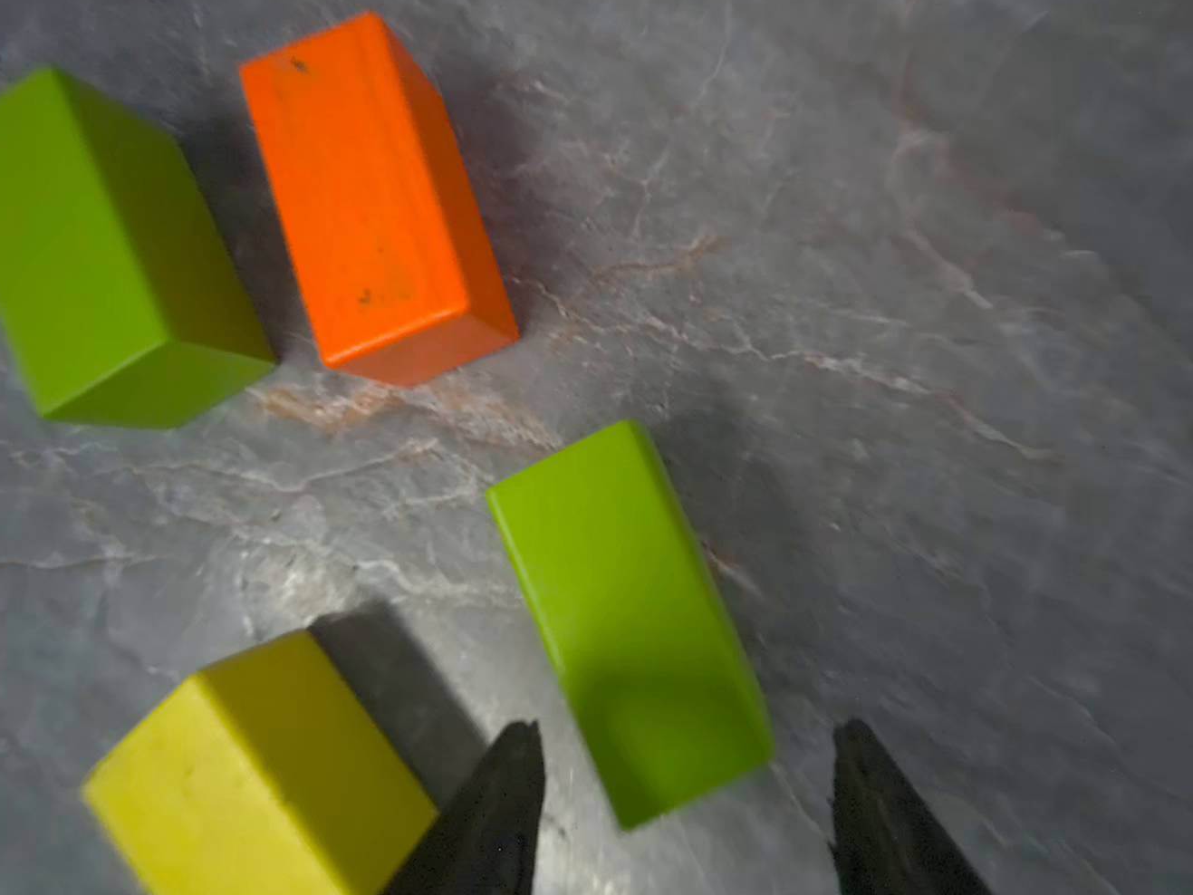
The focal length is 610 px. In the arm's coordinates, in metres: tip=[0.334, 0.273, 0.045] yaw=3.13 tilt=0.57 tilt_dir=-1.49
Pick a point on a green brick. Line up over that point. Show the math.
Green brick: at (624, 602)
Going straight down, the gripper lands at: (681, 746)
Offset right in the image ≈ -0.010 m
Offset up in the image ≈ 0.022 m
Image right, in the arm's axes = (cos(yaw), sin(yaw)) = (cos(3.13), sin(3.13)) = (-1.000, 0.012)
Image up, in the arm's axes = (-sin(yaw), cos(yaw)) = (-0.012, -1.000)
Move = offset right * image right + offset up * image up = -0.010 * (-1.000, 0.012) + 0.022 * (-0.012, -1.000) = (0.010, -0.022) m
Target = tip + move = (0.334, 0.273) + (0.010, -0.022) = (0.344, 0.251) m
Distance to move = sqrt(0.010^2 + (-0.022)^2) = 0.024 m
Already lined up (within 0.02 m)? 0.024 >= 0.02, so no
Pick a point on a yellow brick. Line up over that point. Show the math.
Yellow brick: at (247, 800)
Going straight down, the gripper lands at: (681, 746)
Offset right in the image ≈ -0.078 m
Offset up in the image ≈ -0.012 m
Image right, in the arm's axes = (cos(yaw), sin(yaw)) = (cos(3.13), sin(3.13)) = (-1.000, 0.012)
Image up, in the arm's axes = (-sin(yaw), cos(yaw)) = (-0.012, -1.000)
Move = offset right * image right + offset up * image up = -0.078 * (-1.000, 0.012) + (-0.012) * (-0.012, -1.000) = (0.078, 0.011) m
Target = tip + move = (0.334, 0.273) + (0.078, 0.011) = (0.412, 0.284) m
Distance to move = sqrt(0.078^2 + 0.011^2) = 0.079 m
Already lined up (within 0.02 m)? 0.079 >= 0.02, so no
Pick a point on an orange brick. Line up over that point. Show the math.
Orange brick: at (369, 197)
Going straight down, the gripper lands at: (681, 746)
Offset right in the image ≈ -0.059 m
Offset up in the image ≈ 0.089 m
Image right, in the arm's axes = (cos(yaw), sin(yaw)) = (cos(3.13), sin(3.13)) = (-1.000, 0.012)
Image up, in the arm's axes = (-sin(yaw), cos(yaw)) = (-0.012, -1.000)
Move = offset right * image right + offset up * image up = -0.059 * (-1.000, 0.012) + 0.089 * (-0.012, -1.000) = (0.058, -0.090) m
Target = tip + move = (0.334, 0.273) + (0.058, -0.090) = (0.392, 0.183) m
Distance to move = sqrt(0.058^2 + (-0.090)^2) = 0.107 m
Already lined up (within 0.02 m)? 0.107 >= 0.02, so no
